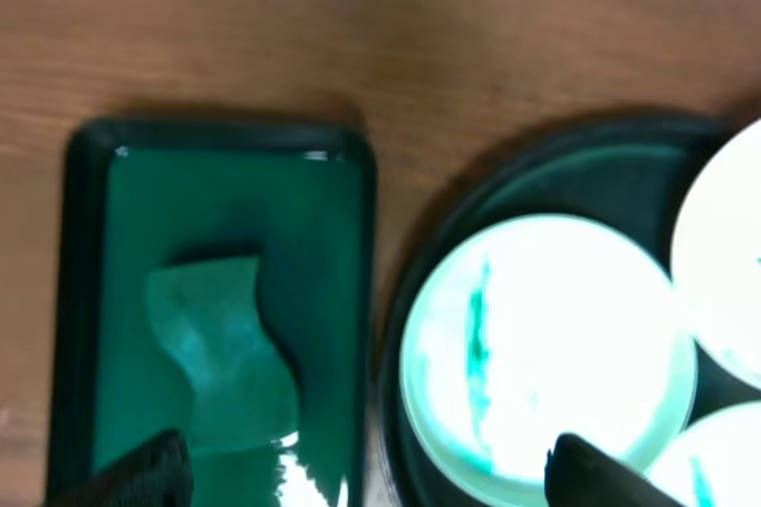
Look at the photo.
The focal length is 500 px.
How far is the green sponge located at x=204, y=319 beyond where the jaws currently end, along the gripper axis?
194 millimetres

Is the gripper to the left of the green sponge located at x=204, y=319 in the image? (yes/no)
no

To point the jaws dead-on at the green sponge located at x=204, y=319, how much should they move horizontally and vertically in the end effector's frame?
100 millimetres left, then 86 millimetres down

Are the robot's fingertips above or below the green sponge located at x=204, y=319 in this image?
below

